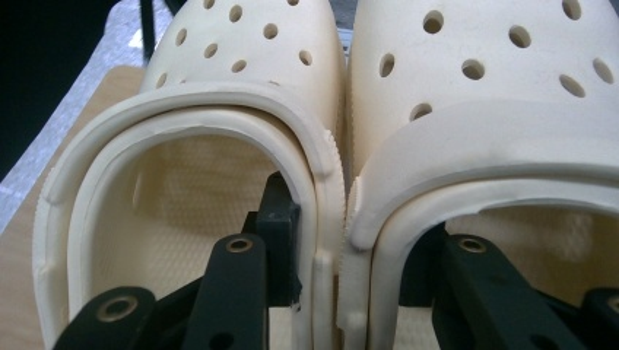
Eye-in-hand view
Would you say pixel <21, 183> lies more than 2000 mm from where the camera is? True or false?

False

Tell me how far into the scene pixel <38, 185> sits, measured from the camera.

Roughly 43.7 cm from the viewpoint.

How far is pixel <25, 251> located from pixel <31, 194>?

I'd say 8.0 cm.

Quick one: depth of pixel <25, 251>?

Around 40.3 cm.

